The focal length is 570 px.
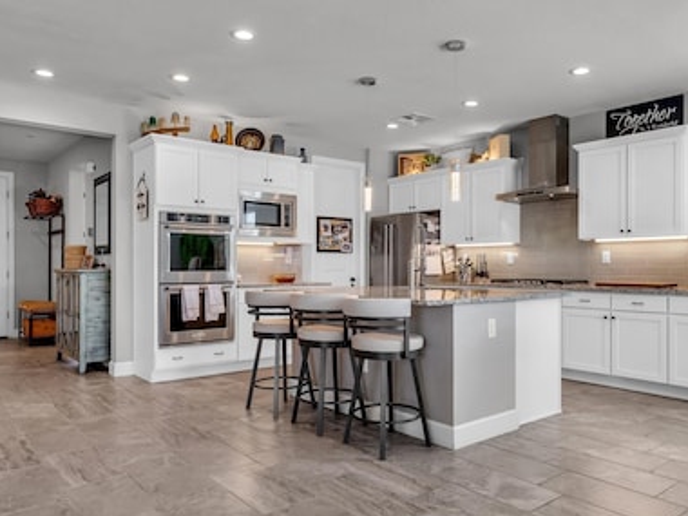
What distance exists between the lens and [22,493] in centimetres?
270

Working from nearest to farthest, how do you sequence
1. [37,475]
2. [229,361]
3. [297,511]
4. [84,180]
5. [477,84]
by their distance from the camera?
[297,511] → [37,475] → [477,84] → [229,361] → [84,180]

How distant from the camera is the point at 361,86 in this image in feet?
16.0

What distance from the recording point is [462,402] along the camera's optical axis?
329 centimetres

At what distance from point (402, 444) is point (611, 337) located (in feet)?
8.23

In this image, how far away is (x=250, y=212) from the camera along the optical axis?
5946 mm

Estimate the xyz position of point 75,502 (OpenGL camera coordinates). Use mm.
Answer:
(-1201, -1099, -2580)

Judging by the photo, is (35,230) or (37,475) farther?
(35,230)

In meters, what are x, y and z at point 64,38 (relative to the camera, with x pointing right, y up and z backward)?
(-1.87, 1.47, -3.95)

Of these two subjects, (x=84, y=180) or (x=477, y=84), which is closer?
(x=477, y=84)

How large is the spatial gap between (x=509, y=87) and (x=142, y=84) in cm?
314

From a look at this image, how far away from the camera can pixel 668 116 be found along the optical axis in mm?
4938

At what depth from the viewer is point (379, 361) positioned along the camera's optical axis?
3.45m

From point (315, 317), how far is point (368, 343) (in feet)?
1.77

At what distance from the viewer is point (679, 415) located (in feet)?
13.0

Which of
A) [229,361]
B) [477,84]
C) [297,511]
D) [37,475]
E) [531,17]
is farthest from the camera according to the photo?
[229,361]

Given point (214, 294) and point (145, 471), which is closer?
point (145, 471)

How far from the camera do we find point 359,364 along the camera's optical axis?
3326 millimetres

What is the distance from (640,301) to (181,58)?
4.14 metres

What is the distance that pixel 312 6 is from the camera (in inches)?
134

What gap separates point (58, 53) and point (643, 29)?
13.3 ft

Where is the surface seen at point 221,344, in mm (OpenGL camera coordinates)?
(-1187, -857, -5595)

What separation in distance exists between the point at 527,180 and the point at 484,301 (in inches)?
120
